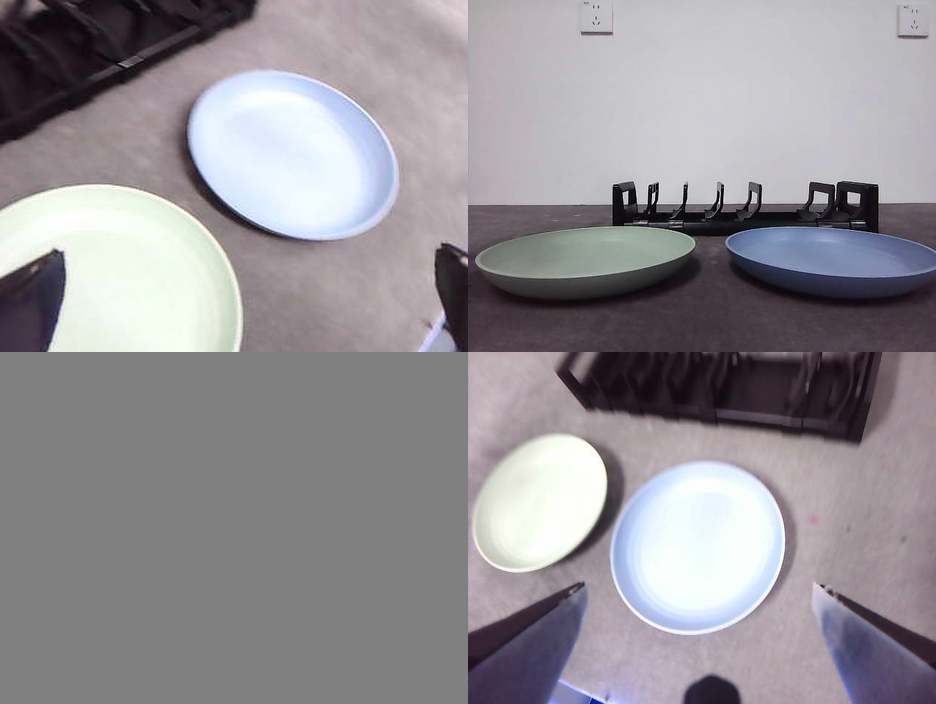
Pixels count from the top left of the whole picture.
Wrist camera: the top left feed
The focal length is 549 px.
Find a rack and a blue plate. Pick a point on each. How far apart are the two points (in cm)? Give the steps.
Rack: at (55, 32), depth ~ 53.4 cm
Blue plate: at (291, 154), depth ~ 53.2 cm
Offset in the image plane ~ 25.7 cm
Depth offset = 53.4 - 53.2 = 0.2 cm
Total distance = sqrt(offset in the image plane**2 + depth offset**2) = sqrt(25.7**2 + 0.2**2) = 25.7 cm
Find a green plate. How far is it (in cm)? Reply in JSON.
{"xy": [98, 312], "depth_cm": 38.6}
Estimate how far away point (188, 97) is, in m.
0.549
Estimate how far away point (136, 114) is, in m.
0.518
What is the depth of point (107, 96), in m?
0.523
